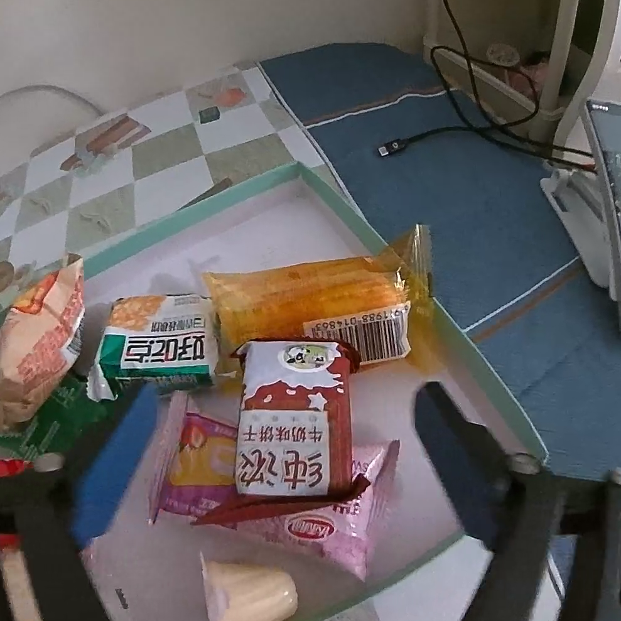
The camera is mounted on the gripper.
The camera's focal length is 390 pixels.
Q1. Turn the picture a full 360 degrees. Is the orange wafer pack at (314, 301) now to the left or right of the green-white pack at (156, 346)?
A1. Right.

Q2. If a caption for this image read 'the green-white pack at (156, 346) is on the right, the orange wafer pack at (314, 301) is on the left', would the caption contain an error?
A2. Yes.

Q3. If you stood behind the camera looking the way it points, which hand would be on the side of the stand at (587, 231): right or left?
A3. Right.

